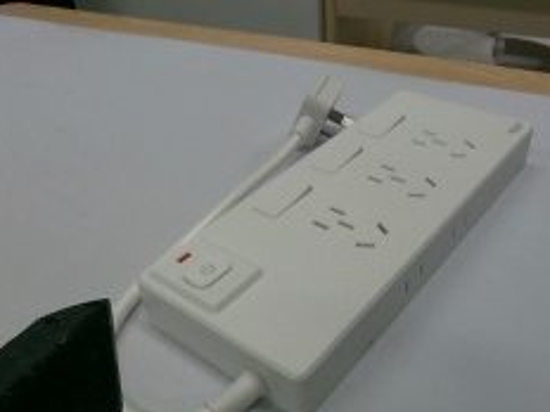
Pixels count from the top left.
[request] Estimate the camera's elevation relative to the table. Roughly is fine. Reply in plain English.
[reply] The lens's height over the table is 16 centimeters.
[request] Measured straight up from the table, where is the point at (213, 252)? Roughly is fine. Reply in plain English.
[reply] The point at (213, 252) is 3 centimeters above the table.
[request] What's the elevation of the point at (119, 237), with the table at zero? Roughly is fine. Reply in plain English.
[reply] The point at (119, 237) is 0 centimeters above the table.
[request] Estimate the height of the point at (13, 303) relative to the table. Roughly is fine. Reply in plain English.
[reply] The point at (13, 303) is 0 centimeters above the table.
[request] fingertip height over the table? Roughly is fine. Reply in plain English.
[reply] To bring its tips level with the table, the hand must descend 8 centimeters.
